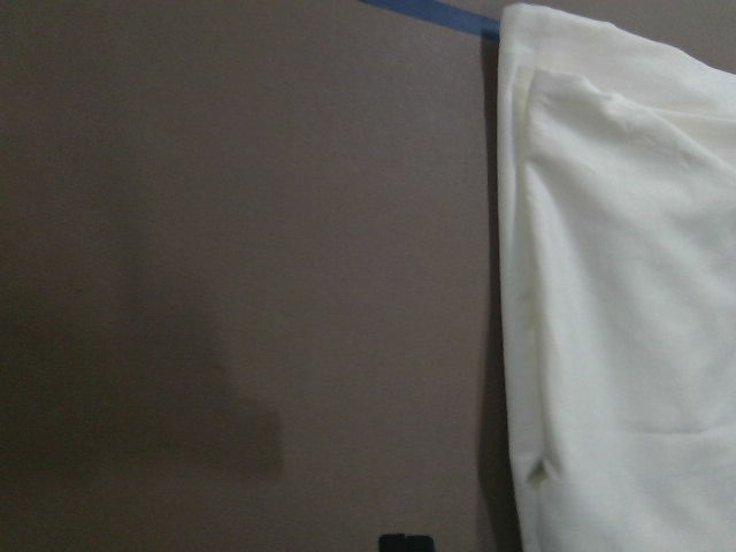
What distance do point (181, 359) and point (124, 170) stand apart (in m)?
0.068

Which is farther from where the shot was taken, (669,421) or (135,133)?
(669,421)

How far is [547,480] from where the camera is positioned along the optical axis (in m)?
0.223

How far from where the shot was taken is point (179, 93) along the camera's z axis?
0.629 ft

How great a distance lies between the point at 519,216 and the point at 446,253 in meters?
0.040

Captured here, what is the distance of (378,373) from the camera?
0.693 ft

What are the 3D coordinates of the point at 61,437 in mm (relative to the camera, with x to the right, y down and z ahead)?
(-99, 51, 172)

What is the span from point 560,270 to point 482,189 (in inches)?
2.04

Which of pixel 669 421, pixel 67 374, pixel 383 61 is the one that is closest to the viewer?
pixel 67 374

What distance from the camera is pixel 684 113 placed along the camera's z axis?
0.873ft

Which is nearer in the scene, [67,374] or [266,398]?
[67,374]

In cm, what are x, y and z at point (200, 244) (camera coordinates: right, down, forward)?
(-6.0, -1.2, 19.1)

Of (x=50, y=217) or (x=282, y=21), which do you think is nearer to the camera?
(x=50, y=217)

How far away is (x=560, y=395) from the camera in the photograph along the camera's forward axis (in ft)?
0.752

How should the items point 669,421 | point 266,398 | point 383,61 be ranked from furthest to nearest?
point 669,421, point 383,61, point 266,398

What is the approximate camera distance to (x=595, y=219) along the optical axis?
246 mm

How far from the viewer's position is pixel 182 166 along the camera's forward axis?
0.624 feet

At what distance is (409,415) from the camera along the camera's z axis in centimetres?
21.5

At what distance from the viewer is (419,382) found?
0.217 meters

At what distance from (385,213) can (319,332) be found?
56mm

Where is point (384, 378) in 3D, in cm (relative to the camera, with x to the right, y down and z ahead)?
(0.6, 4.0, 21.2)
